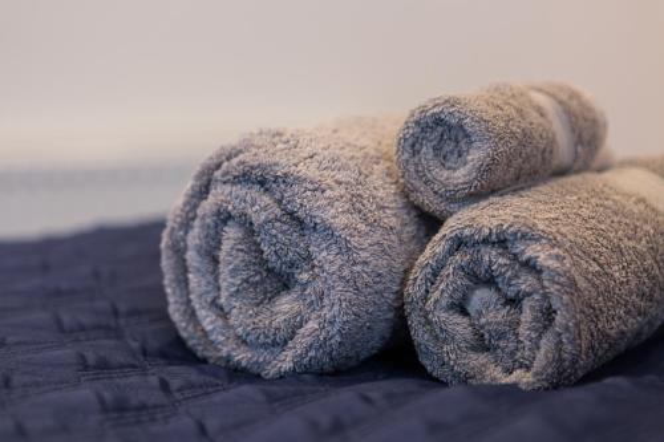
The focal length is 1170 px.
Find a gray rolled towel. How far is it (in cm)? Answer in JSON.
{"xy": [292, 248], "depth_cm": 67.5}
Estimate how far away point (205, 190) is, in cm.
72.0
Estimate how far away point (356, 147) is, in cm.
71.2
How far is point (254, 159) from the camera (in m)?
0.685
